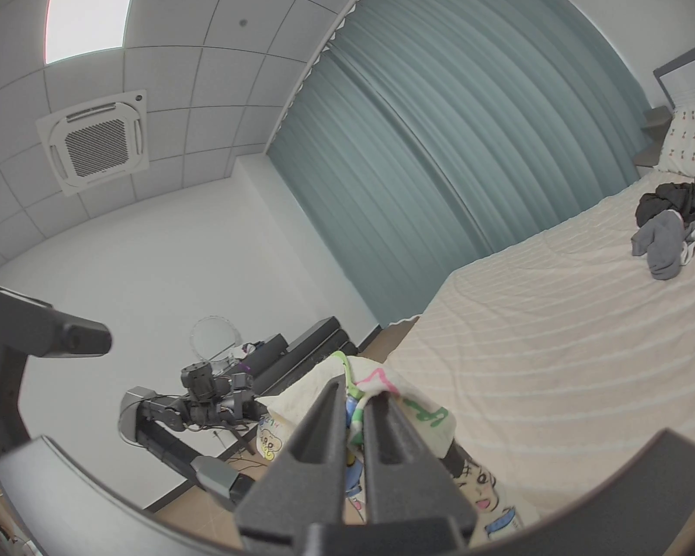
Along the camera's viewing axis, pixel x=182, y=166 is 206.1 centimeters out.
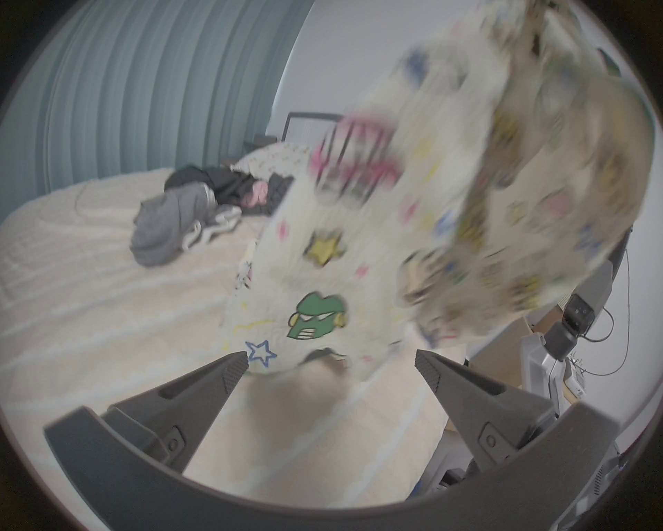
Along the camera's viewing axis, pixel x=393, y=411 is 18.6 centimeters out.
